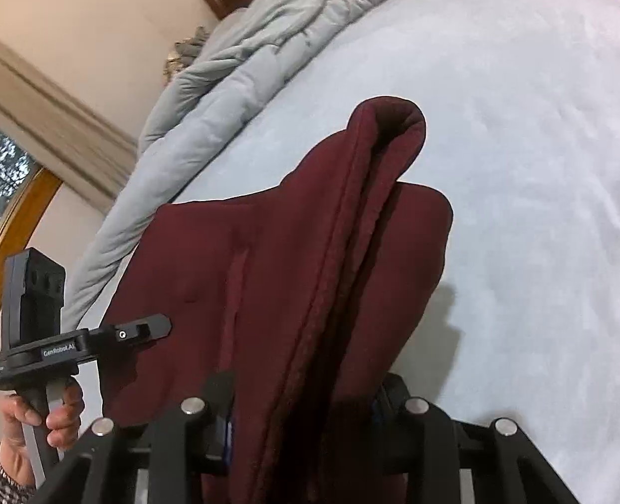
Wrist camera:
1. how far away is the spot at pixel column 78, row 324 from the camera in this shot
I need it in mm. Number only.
714
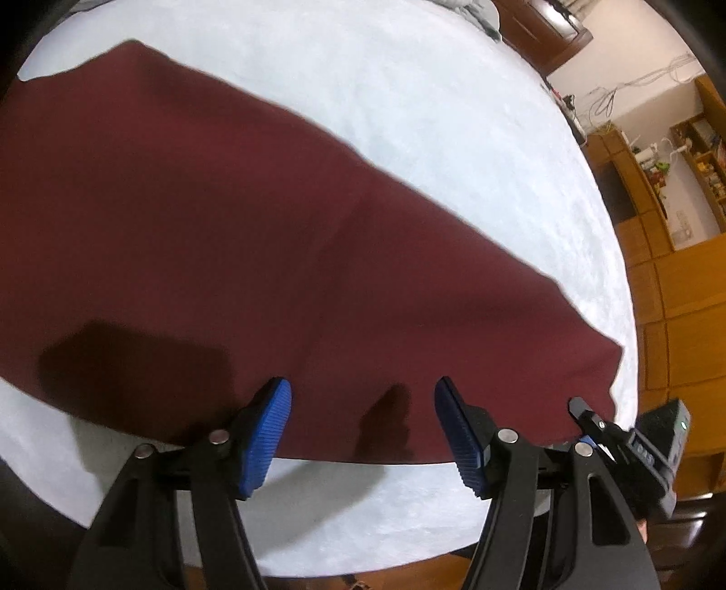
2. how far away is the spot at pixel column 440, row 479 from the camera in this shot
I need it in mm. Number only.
141
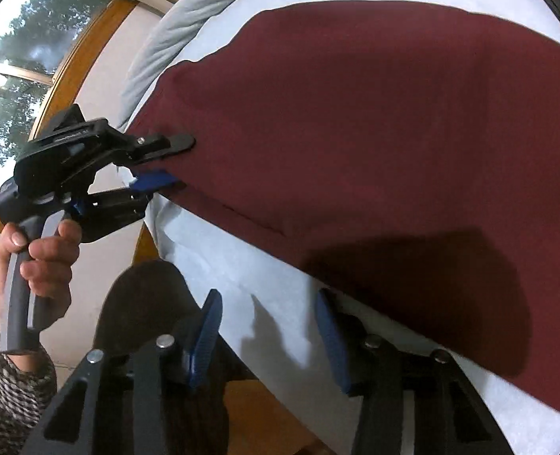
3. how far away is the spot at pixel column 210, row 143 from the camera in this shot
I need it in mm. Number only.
192
